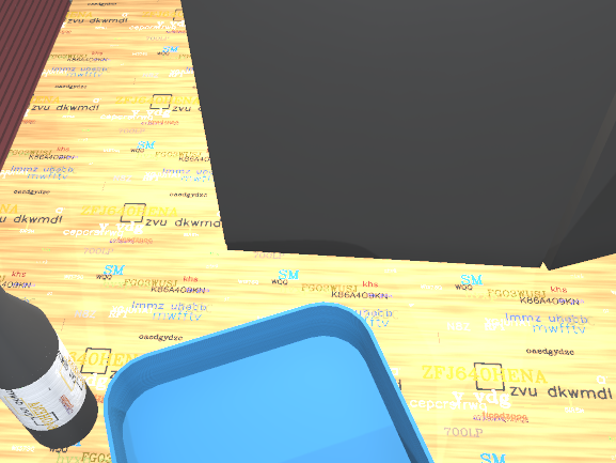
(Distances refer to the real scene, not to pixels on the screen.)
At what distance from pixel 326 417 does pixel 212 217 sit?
252 millimetres

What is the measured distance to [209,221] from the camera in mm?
732

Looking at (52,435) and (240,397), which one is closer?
(52,435)

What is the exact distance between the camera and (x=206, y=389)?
0.610m

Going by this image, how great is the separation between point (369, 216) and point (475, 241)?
0.104 m

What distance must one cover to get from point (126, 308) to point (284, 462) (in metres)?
0.217

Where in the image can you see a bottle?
[16,351]

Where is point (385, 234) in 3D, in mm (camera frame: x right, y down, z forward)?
(74, 3, 667)

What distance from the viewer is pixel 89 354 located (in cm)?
63.6

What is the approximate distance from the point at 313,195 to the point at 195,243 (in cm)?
15.3

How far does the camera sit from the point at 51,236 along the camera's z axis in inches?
28.47

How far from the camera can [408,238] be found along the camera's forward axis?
67.0 cm

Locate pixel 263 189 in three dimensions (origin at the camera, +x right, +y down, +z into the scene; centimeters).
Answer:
(-4.1, -3.8, 63.0)

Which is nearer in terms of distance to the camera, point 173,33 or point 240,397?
point 240,397

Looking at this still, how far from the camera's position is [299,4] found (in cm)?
47.7

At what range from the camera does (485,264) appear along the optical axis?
69.2cm

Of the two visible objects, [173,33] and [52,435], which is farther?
[173,33]

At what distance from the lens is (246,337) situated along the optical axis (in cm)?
60.2
